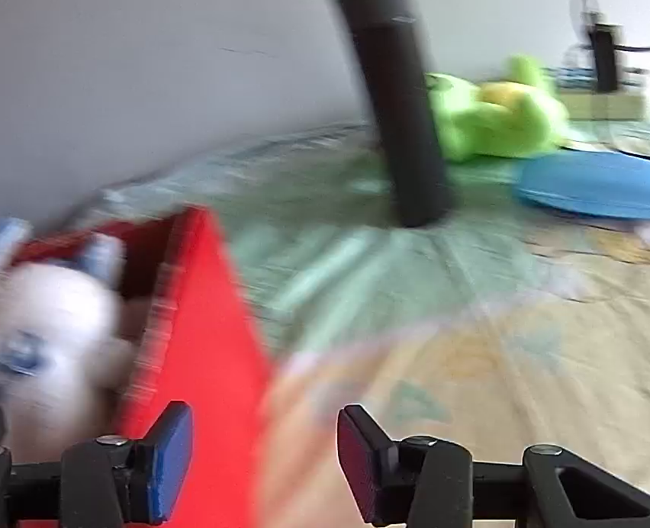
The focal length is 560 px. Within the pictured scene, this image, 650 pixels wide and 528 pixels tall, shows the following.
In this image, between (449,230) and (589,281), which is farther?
(449,230)

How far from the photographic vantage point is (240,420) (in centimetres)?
31.7

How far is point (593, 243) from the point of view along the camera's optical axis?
1.346 ft

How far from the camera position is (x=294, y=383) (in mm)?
375

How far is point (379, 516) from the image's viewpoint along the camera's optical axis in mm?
97

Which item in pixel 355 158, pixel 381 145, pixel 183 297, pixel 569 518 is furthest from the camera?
pixel 355 158

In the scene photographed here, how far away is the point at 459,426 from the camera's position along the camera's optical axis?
1.031 feet

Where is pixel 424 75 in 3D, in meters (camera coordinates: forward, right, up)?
(0.426, 0.080, 0.147)

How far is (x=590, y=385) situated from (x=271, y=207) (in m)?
0.37

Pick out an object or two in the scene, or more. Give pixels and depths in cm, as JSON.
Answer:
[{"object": "box", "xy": [207, 329], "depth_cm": 29.8}, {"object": "bottle", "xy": [397, 91], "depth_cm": 42.4}, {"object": "green toy", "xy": [497, 114], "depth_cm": 49.5}, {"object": "case", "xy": [600, 186], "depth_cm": 42.8}]

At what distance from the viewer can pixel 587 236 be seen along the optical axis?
41.8cm

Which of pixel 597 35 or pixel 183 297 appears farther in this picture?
pixel 597 35

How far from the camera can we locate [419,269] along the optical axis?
1.457 ft

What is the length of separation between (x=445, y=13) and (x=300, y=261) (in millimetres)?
373

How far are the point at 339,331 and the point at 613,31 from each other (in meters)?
0.41

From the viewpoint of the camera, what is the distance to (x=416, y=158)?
45.6 centimetres

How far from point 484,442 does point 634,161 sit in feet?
0.91

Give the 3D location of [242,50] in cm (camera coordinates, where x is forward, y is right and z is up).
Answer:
(67.2, -9.9, 26.7)
